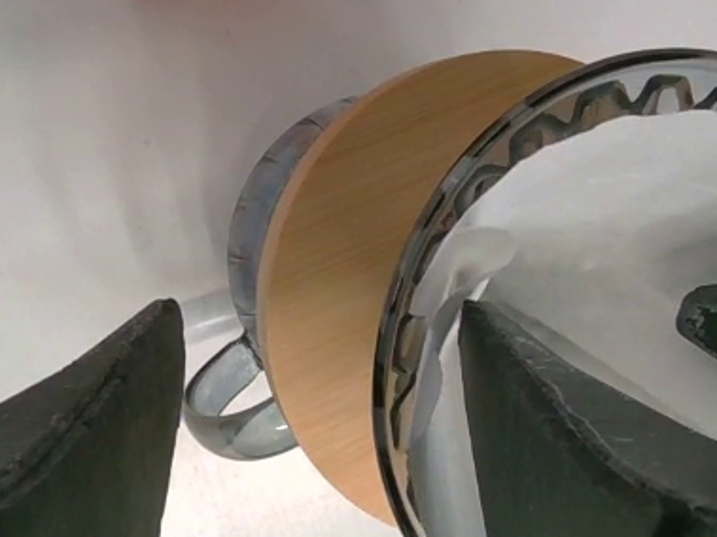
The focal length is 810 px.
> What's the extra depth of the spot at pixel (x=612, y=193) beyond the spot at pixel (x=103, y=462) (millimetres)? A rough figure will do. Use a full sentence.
The camera's distance to the spot at pixel (x=612, y=193) is greater than its distance to the spot at pixel (x=103, y=462) by 46 mm.
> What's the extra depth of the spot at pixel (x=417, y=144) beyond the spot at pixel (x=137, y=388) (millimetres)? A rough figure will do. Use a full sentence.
The camera's distance to the spot at pixel (x=417, y=144) is greater than its distance to the spot at pixel (x=137, y=388) by 73 mm.
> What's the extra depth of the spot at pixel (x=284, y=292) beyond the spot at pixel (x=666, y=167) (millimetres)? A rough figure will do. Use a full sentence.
The camera's distance to the spot at pixel (x=284, y=292) is greater than its distance to the spot at pixel (x=666, y=167) by 41 mm.
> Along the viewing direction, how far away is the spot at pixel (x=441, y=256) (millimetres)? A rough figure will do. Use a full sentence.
Relative to the camera, the spot at pixel (x=441, y=256) sits at a depth of 134 mm.
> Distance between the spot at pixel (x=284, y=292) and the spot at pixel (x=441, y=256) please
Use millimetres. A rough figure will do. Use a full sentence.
The straight-line distance between the spot at pixel (x=284, y=292) and the spot at pixel (x=441, y=256) is 56 mm.
